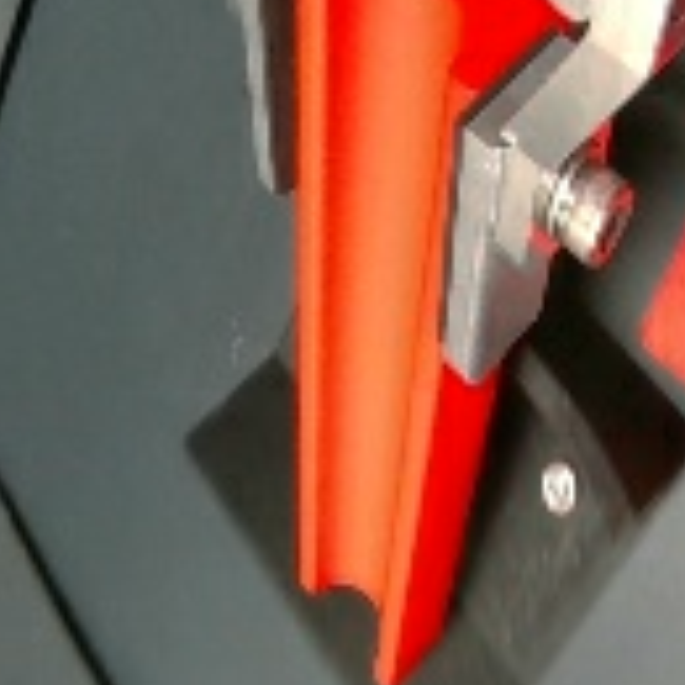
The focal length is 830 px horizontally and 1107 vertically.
From the viewpoint of this photo, point (640,608) is 23 cm away.
From point (640,608) to point (123,382) it is 21 cm.
The camera sees point (677,165) at a depth of 22 cm.
Relative to the camera, point (366,13) sits at a depth of 14 cm.
As far as I can tell, point (123,382) is 34 cm from the camera.
